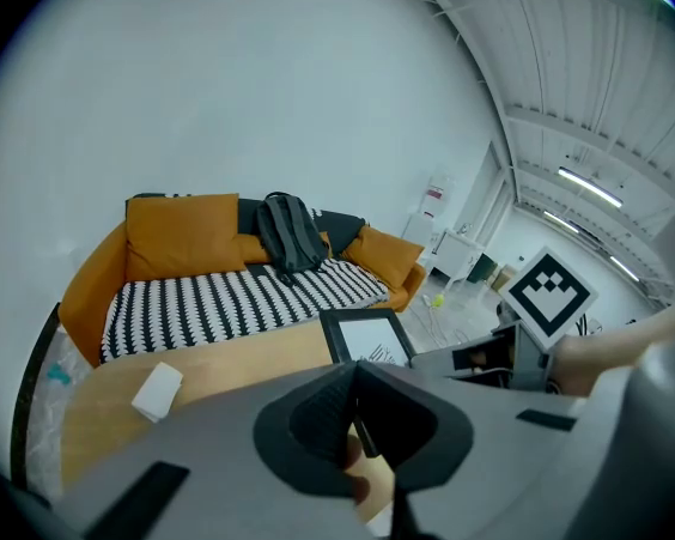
<question>Report the depth value at point (202, 272).</question>
<answer>approx. 69.8 cm</answer>
<question>Report the depth value at point (223, 357).</question>
<answer>approx. 38.4 cm</answer>
<question>Report the depth value at point (217, 316).</question>
<answer>approx. 56.9 cm</answer>
<question>Report the depth value at point (515, 311).</question>
<answer>approx. 10.7 cm</answer>
<question>Report the depth value at point (499, 280).</question>
<answer>approx. 353.1 cm</answer>
<question>Report the depth value at point (506, 277).</question>
<answer>approx. 334.6 cm</answer>
<question>Estimate the camera's range to point (397, 271).</question>
<answer>approx. 114.7 cm</answer>
